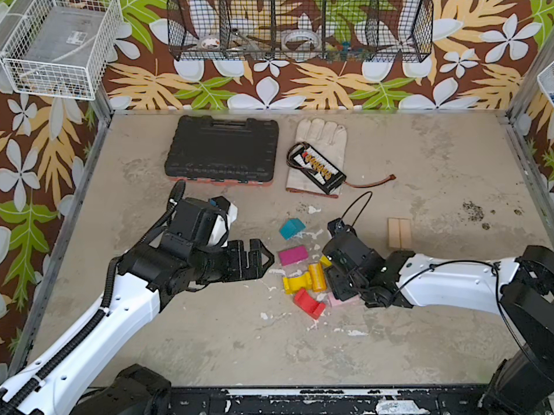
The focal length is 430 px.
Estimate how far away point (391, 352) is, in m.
0.831
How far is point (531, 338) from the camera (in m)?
0.474
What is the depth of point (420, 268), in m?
0.619
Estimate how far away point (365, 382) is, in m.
0.801
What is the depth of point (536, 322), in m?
0.453
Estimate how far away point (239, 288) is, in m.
0.904
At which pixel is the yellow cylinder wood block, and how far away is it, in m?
(290, 284), 0.890 m
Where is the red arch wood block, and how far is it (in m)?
(302, 298), 0.873 m
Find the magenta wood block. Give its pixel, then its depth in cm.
(298, 253), 95.3 cm
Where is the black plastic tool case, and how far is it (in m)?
(207, 149), 1.091 m
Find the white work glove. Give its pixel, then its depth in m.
(329, 139), 1.151 m
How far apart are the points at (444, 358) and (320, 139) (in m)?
0.585
